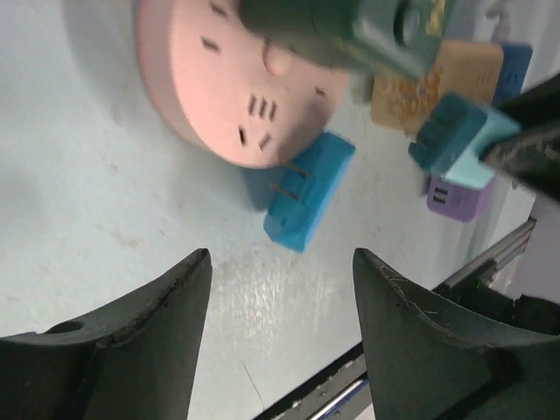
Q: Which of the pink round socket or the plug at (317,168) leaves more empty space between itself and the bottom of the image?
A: The pink round socket.
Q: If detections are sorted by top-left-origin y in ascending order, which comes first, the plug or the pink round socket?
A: The pink round socket.
